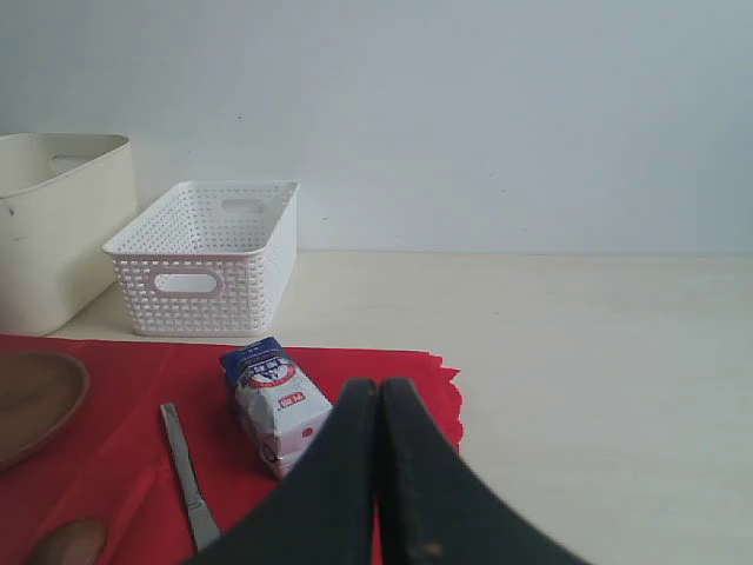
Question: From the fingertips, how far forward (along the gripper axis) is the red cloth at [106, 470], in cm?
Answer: 21.3 centimetres.

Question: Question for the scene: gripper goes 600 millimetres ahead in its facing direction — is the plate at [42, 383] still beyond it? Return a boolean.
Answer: False

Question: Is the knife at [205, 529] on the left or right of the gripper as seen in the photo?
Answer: Left.

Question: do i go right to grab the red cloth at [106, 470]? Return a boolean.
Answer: False

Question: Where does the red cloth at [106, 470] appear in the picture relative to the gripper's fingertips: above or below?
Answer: Below.

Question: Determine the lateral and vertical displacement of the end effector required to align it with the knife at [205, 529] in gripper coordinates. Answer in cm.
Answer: 9.6 centimetres left, then 19.5 centimetres down.

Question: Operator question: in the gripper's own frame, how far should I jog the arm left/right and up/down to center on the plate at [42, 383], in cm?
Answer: 25.5 centimetres left, then 17.8 centimetres down.

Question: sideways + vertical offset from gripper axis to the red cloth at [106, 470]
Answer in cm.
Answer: 17.3 centimetres left, then 19.2 centimetres down.

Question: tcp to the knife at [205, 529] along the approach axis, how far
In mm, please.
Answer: 165 millimetres.

